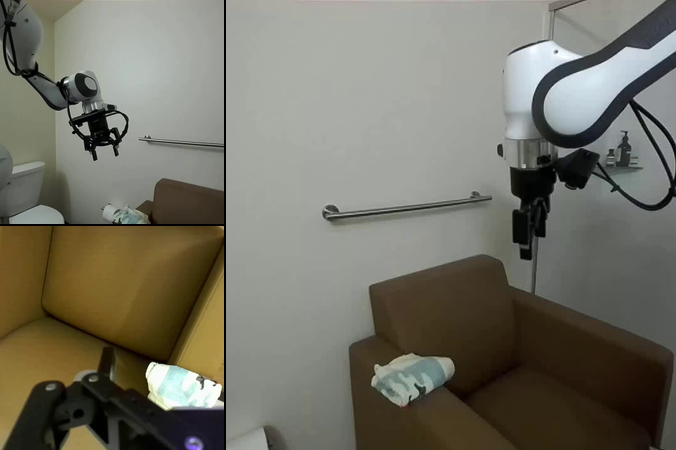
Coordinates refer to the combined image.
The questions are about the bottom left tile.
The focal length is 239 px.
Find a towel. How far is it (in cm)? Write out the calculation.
Location: (182, 385)
Endpoints: (147, 383), (219, 395)
Size in pixels = √((219 - 147)² + (395 - 383)²) = 73 px
Physical size ≈ 18.0 cm
Depth = focal length · physical size / size in pixels = 239 · 18.0 / 73 = 58.9 cm
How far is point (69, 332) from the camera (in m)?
0.94
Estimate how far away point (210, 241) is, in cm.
71.2
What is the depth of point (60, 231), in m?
0.79
